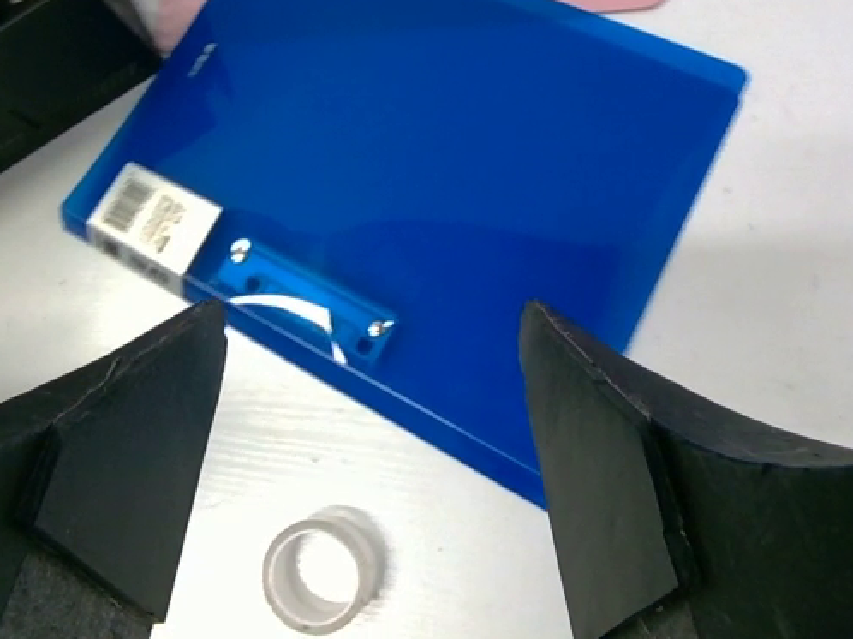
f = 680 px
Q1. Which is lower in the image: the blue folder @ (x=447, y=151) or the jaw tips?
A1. the jaw tips

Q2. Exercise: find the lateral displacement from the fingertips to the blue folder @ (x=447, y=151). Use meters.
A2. 0.034 m to the right

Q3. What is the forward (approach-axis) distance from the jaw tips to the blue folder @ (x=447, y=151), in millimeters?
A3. 188 mm

